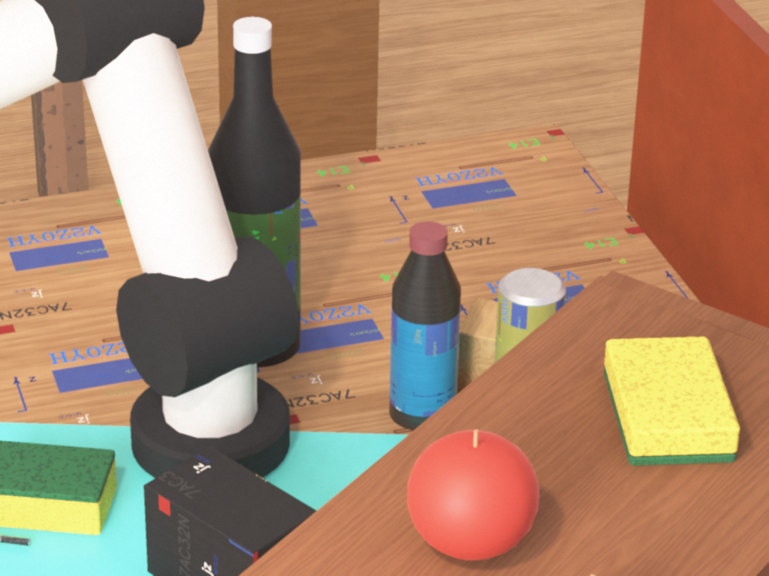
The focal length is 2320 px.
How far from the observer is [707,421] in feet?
4.402

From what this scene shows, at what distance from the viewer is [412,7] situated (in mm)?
4194

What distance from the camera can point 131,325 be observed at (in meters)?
1.784

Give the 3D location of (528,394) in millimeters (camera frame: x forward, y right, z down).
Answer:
(1405, 87, 65)

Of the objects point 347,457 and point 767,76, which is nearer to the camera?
point 347,457

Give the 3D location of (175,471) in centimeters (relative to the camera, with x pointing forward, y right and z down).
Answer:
(169.5, -15.3, 13.4)

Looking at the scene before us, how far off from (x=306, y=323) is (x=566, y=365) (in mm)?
610

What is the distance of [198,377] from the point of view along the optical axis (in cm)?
175.1

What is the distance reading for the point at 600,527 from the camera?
1297 mm

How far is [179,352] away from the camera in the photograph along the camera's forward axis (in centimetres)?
173.6

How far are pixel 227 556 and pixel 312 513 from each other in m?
0.068

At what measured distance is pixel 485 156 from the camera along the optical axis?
2272 mm

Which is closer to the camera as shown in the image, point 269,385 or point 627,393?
point 627,393

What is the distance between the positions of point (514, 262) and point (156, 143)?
1.571ft

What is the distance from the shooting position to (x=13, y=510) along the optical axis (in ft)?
5.758

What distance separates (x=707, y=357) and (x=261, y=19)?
0.584 m

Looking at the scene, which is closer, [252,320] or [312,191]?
[252,320]
